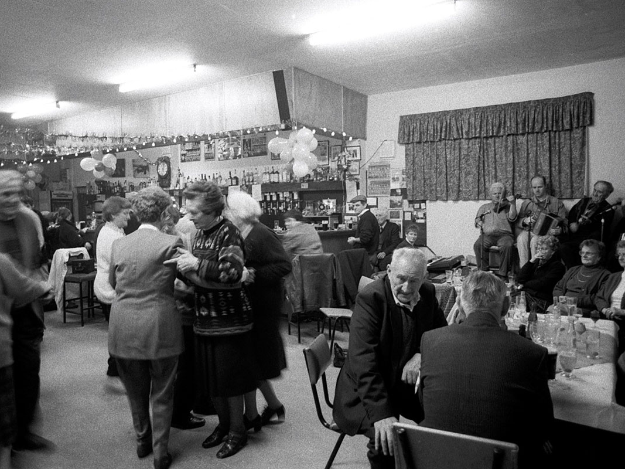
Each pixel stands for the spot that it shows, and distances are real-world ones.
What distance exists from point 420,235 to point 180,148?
5910mm

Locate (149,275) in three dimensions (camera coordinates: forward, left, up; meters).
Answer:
(2.83, 0.91, -0.23)

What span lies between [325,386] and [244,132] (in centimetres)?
572

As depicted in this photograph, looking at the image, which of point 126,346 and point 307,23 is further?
point 307,23

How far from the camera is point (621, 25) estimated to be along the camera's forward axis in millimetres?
5724

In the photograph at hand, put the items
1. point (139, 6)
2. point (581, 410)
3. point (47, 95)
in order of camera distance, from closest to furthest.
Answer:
point (581, 410)
point (139, 6)
point (47, 95)

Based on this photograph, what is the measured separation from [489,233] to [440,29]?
126 inches

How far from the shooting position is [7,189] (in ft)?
9.63

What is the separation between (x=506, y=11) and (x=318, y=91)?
127 inches

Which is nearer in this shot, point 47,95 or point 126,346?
point 126,346

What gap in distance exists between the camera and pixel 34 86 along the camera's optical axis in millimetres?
8164

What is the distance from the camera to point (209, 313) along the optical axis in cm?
295

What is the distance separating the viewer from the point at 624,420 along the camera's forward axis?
6.46 feet

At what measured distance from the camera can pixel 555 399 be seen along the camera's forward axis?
2088 mm

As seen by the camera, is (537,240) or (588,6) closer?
(588,6)

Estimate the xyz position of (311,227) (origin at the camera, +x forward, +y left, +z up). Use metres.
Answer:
(5.98, 0.01, 0.09)

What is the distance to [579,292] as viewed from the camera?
4765 millimetres

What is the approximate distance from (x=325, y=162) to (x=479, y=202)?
2946mm

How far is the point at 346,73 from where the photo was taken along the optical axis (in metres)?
7.57

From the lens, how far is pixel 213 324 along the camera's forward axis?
295 centimetres

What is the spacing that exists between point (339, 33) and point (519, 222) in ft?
12.8

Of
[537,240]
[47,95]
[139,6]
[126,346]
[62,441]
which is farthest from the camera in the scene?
[47,95]

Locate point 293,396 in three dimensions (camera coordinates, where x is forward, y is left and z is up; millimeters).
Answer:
(4161, 159, -1331)
